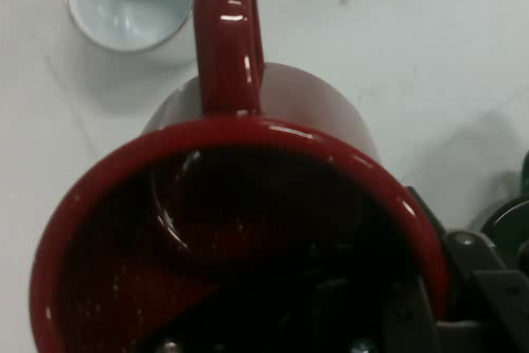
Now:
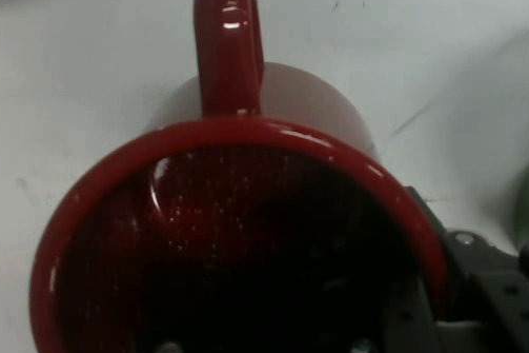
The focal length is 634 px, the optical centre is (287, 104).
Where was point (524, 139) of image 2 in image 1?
[469, 203]
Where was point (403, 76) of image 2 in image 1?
[386, 160]
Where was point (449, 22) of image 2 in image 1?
[414, 125]
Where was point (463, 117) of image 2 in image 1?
[427, 188]
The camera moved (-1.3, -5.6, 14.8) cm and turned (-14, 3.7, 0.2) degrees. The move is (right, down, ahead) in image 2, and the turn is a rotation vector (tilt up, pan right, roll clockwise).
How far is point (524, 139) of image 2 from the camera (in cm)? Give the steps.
In image 1: (469, 203)
Lens distortion: small
Without the rotation = (469, 203) rotated by (14, -3.7, -0.2) degrees = (424, 46)
Shift in x = 424 - 524 = -100 px
Pixels from centre = 424 - 287 = 137 px
Depth = (focal length * move right - pixels from centre * move ahead) / shift = (634 * (-1.3) - 137 * 14.8) / (-100) = (-824.2 - 2027.6) / (-100) = -2851.8 / (-100) = 28.5 cm
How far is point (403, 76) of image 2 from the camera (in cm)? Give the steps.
In image 1: (386, 160)
Lens distortion: small
Without the rotation = (386, 160) rotated by (14, -3.7, -0.2) degrees = (345, 4)
Shift in y = 4 - 76 = -72 px
Pixels from centre = 4 - 104 = -100 px
Depth = (focal length * move down - pixels from centre * move ahead) / shift = (634 * (-5.6) - (-100) * 14.8) / (-72) = (-3550.4 - (-1480)) / (-72) = -2070.4 / (-72) = 28.8 cm
